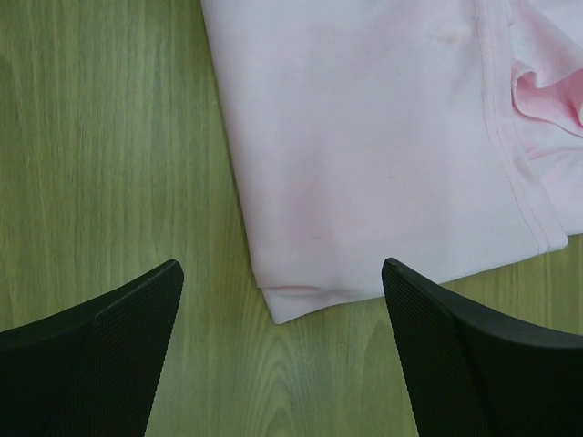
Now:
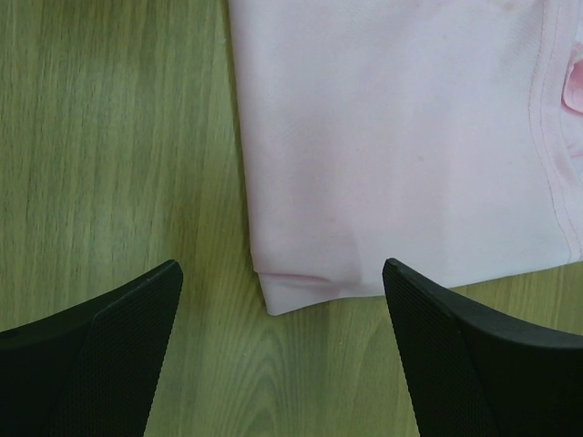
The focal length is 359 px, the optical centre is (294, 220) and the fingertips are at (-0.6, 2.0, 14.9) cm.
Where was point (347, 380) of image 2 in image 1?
[352, 378]
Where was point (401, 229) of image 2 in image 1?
[380, 239]
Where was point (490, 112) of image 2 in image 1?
[449, 129]
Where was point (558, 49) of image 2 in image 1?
[499, 70]
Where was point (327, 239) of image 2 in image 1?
[315, 253]
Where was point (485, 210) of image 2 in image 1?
[456, 214]
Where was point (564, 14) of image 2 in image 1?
[497, 41]
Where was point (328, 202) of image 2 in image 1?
[313, 222]
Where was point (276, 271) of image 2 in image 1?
[276, 285]
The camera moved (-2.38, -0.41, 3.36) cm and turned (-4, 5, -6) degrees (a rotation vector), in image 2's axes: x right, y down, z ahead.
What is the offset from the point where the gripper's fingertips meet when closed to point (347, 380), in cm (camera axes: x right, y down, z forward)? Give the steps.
In image 1: (352, 378)
Lens distortion: small
Without the rotation = (352, 378) rotated by (4, -5, 6) degrees = (304, 351)
Shift in x = 304 - 347 = -43 px
Pixels from centre = 304 - 294 = 10 px
Depth = (focal length * move right - pixels from centre * move ahead) / shift = (359 * (-2.38) - 10 * 3.36) / (-43) = (-854.42 - 33.6) / (-43) = -888.02 / (-43) = 20.7 cm
Right of the camera = (x - centre x) * depth / focal length = (347 - 294) * 20.7 / 359 = 3.1 cm
Down from the camera = (y - centre y) * depth / focal length = (380 - 220) * 20.7 / 359 = 9.2 cm
From the fingertips = (right, down, depth) - fingertips = (3.1, 9.2, 20.7) - (-0.6, 2.0, 14.9) = (3.7, 7.2, 5.8) cm
Between the fingers? no
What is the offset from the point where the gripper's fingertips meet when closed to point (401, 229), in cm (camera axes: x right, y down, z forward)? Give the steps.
In image 1: (380, 239)
Lens distortion: small
Without the rotation = (380, 239) rotated by (4, -5, 6) degrees = (346, 221)
Shift in x = 346 - 401 = -55 px
Pixels from centre = 346 - 294 = 52 px
Depth = (focal length * move right - pixels from centre * move ahead) / shift = (359 * (-2.38) - 52 * 3.36) / (-55) = (-854.42 - 174.72) / (-55) = -1029.14 / (-55) = 18.7 cm
Right of the camera = (x - centre x) * depth / focal length = (401 - 294) * 18.7 / 359 = 5.6 cm
Down from the camera = (y - centre y) * depth / focal length = (229 - 220) * 18.7 / 359 = 0.5 cm
From the fingertips = (right, down, depth) - fingertips = (5.6, 0.5, 18.7) - (-0.6, 2.0, 14.9) = (6.2, -1.5, 3.8) cm
Between the fingers? no
